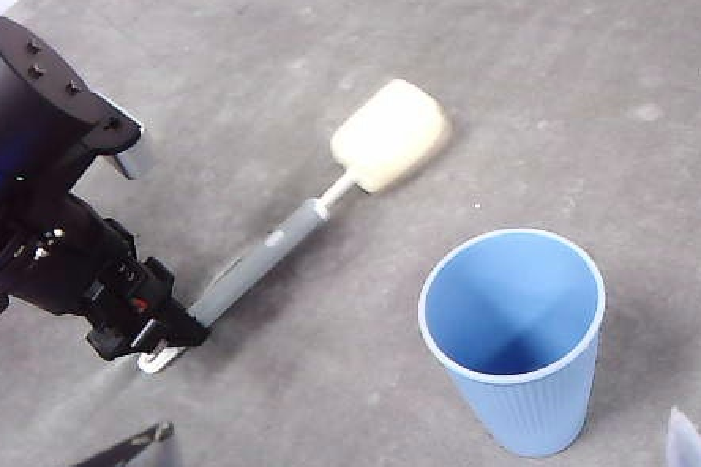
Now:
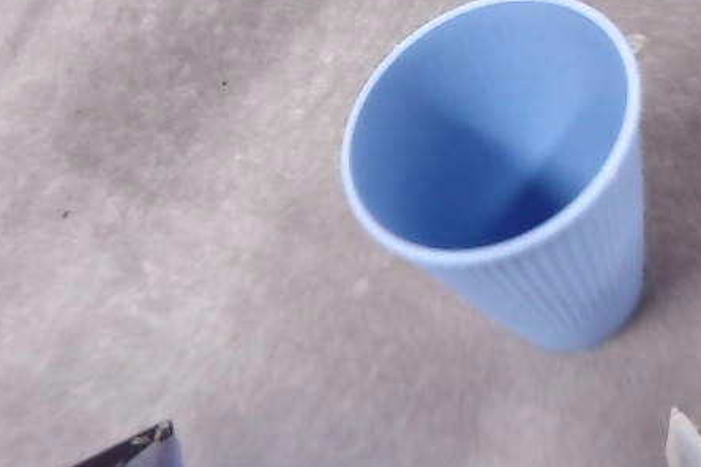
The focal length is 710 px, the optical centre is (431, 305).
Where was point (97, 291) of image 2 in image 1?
[146, 377]
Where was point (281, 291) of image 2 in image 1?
[309, 394]
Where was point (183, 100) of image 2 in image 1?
[236, 239]
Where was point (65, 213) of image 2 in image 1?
hidden
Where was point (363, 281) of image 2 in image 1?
[376, 394]
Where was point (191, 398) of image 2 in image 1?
out of view
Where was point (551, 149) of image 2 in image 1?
[531, 324]
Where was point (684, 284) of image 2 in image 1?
[607, 421]
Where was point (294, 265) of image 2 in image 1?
[321, 376]
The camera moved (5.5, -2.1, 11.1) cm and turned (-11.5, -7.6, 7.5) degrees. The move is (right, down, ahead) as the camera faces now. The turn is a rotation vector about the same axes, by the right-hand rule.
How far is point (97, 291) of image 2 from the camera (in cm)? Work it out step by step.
Same point in image 1: (146, 377)
Lens distortion: small
Without the rotation = (146, 377) rotated by (11.5, 7.6, -7.5) degrees = (253, 263)
Disparity in x = 253 - 97 = 156 px
Pixels from centre = 253 - 431 = -178 px
Depth = (focal length · move right - pixels from centre · move ahead) / disparity = (710 · 5.5 - (-178) · 11.1) / 156 = (3905 - (-1975.8)) / 156 = 5880.8 / 156 = 37.7 cm
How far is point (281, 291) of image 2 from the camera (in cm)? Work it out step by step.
Same point in image 1: (309, 394)
Lens distortion: small
Without the rotation = (309, 394) rotated by (11.5, 7.6, -7.5) degrees = (408, 260)
Disparity in x = 408 - 281 = 127 px
Pixels from centre = 408 - 431 = -23 px
Depth = (focal length · move right - pixels from centre · move ahead) / disparity = (710 · 5.5 - (-23) · 11.1) / 127 = (3905 - (-255.3)) / 127 = 4160.3 / 127 = 32.8 cm
